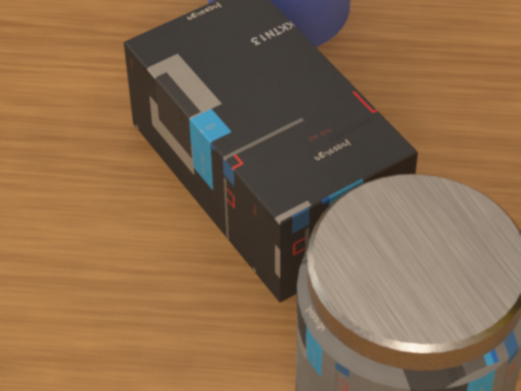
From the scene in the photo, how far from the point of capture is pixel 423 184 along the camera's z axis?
53.2 centimetres

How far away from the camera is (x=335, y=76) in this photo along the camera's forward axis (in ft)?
2.159

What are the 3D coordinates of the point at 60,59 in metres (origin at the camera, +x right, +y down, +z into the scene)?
(-0.103, -0.070, 0.749)

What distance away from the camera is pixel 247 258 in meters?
0.660

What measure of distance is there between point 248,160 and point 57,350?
0.118 meters

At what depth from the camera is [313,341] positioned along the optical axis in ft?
1.689

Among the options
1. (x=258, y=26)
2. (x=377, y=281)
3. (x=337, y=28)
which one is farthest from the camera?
(x=337, y=28)

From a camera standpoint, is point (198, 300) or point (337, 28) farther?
point (337, 28)

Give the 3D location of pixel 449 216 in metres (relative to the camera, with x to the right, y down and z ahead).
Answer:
(0.068, 0.007, 0.522)

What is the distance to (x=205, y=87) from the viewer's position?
0.655 metres

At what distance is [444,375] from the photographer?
1.636 ft

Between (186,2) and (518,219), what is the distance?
22.0 cm

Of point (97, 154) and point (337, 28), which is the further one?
point (337, 28)

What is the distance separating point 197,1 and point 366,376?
1.078ft

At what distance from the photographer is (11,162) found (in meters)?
0.704

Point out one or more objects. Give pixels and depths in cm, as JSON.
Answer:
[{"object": "box", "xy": [257, 128], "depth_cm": 63.8}]

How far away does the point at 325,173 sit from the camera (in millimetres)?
621

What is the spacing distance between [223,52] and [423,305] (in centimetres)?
21.3
